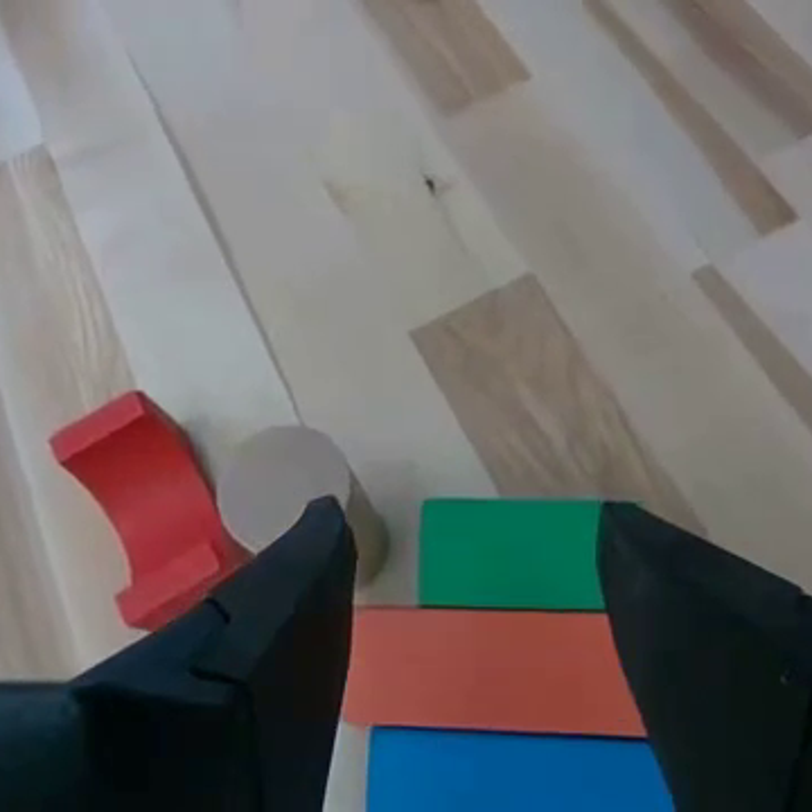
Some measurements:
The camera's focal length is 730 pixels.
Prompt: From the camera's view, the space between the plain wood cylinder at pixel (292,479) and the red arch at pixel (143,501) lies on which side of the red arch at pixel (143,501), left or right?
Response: Right.

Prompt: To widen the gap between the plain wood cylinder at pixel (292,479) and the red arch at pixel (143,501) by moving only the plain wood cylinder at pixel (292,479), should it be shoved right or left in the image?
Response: Right.

